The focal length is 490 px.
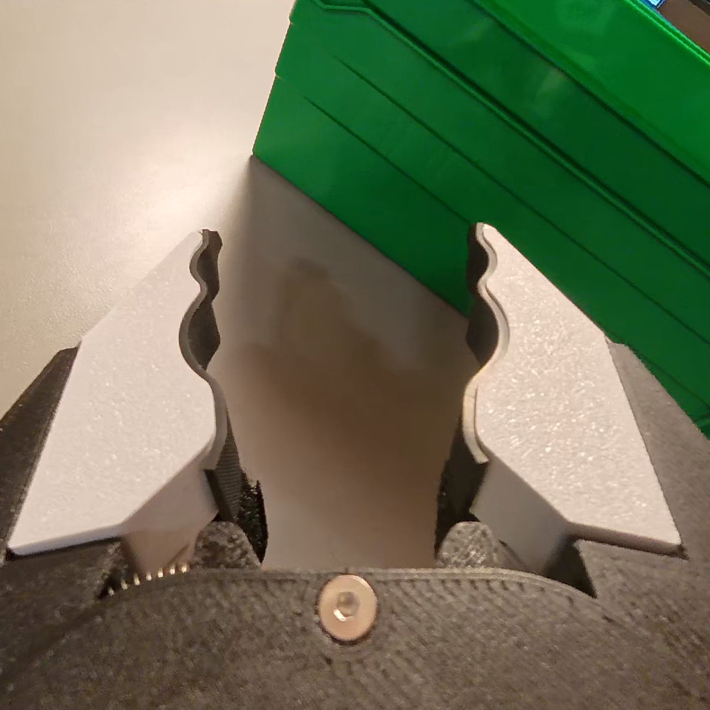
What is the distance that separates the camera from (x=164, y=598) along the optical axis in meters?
0.055

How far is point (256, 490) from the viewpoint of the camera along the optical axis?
0.167 meters

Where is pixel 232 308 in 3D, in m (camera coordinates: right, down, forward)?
(-0.051, -0.021, 0.199)

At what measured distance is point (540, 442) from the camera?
7.5 cm

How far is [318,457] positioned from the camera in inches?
7.35

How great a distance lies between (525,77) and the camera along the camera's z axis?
6.86 inches

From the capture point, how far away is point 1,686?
0.050m

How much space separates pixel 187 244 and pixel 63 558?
0.076 meters

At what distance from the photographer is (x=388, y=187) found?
23.1cm

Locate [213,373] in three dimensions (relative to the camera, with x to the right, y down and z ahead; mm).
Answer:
(-52, 5, 181)

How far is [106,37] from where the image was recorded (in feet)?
0.810

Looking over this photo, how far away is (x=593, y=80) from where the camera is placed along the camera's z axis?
0.166 metres

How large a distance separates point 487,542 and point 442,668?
1.6cm

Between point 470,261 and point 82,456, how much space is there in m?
0.098

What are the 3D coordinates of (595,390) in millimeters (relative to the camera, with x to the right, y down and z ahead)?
(40, 5, 83)

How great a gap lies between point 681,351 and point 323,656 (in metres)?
0.235
